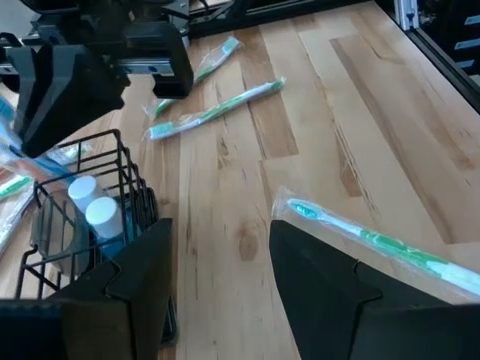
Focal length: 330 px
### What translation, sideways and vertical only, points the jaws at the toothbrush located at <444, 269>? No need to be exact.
Right 18 cm; down 9 cm

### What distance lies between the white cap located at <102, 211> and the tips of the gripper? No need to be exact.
Roughly 13 cm

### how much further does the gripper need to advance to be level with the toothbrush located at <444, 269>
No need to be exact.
Roughly 11 cm

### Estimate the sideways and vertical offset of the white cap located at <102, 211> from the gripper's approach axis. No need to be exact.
Left 7 cm; down 4 cm

